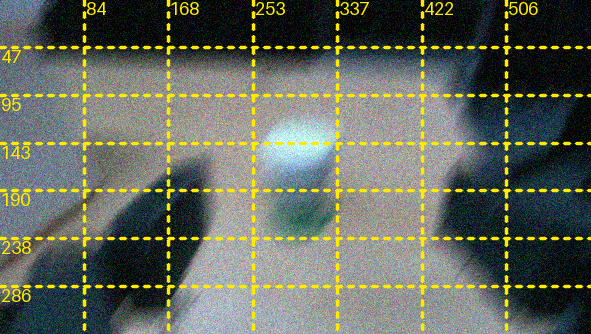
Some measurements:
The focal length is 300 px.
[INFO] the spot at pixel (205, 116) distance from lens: 34.1 cm.
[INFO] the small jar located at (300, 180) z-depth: 16.1 cm.
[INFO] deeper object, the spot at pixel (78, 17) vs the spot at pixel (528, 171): The spot at pixel (78, 17).
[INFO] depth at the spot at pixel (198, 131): 31.0 cm.
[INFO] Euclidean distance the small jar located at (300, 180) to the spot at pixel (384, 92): 27.7 cm.
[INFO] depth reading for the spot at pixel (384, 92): 39.2 cm.
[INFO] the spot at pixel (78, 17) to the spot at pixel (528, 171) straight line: 259.3 cm.
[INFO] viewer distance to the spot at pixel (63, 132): 18.6 cm.
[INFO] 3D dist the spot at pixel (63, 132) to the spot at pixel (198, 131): 13.3 cm.
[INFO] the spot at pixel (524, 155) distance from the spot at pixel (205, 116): 169.6 cm.
